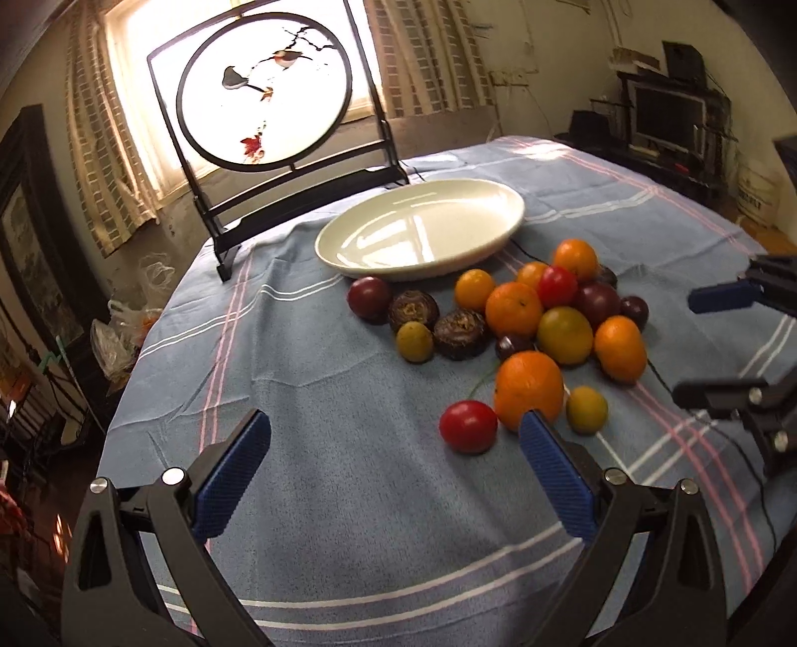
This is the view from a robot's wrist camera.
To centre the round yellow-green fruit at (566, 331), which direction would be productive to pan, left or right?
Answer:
right
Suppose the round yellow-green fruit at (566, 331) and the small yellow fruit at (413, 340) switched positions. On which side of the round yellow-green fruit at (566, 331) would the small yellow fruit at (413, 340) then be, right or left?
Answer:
right
